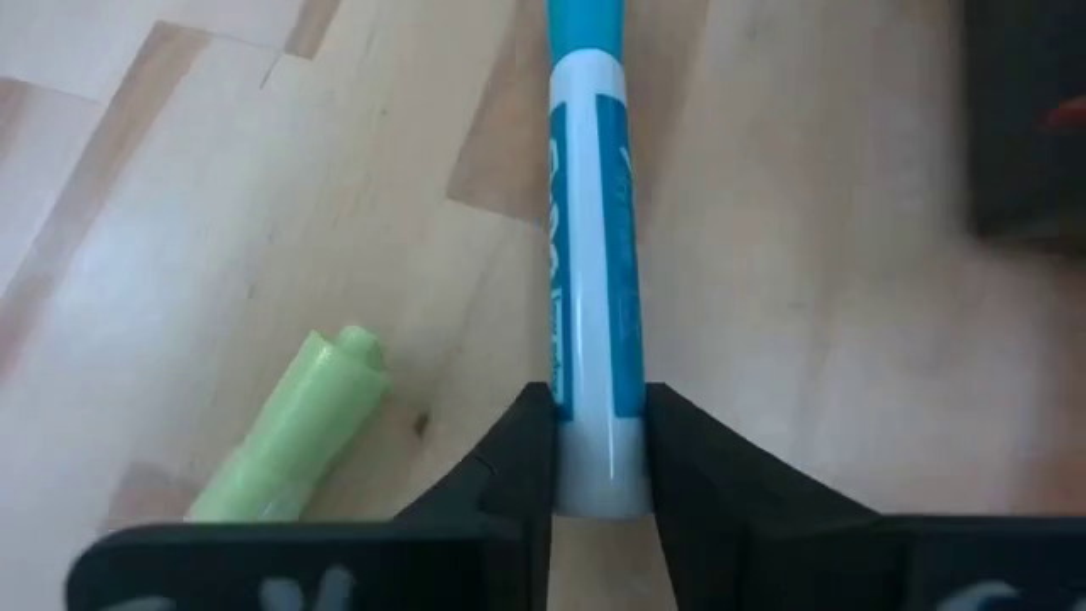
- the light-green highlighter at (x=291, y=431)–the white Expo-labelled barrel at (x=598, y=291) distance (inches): 2.4
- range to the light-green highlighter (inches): 4.0
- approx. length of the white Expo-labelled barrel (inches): 3.5
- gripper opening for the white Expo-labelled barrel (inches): 0.6
